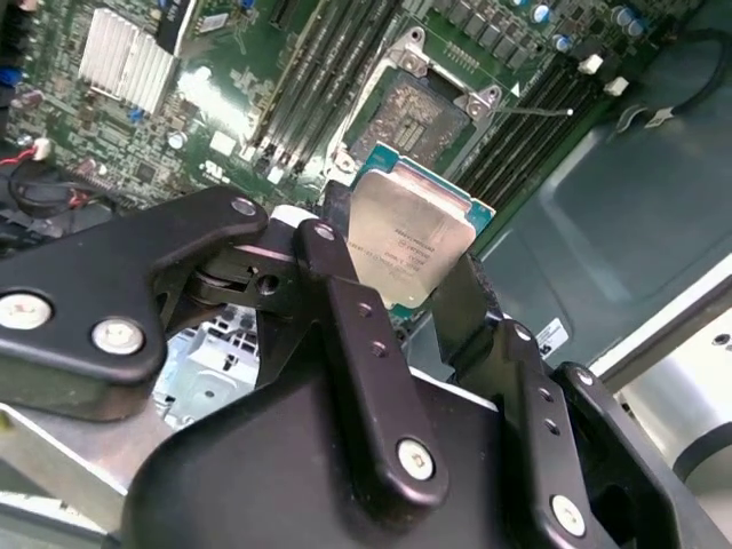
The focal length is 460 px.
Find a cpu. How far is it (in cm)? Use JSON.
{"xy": [412, 219], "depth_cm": 14.3}
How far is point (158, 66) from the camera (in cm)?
25.4
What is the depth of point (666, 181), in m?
0.207
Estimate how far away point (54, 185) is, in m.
0.300
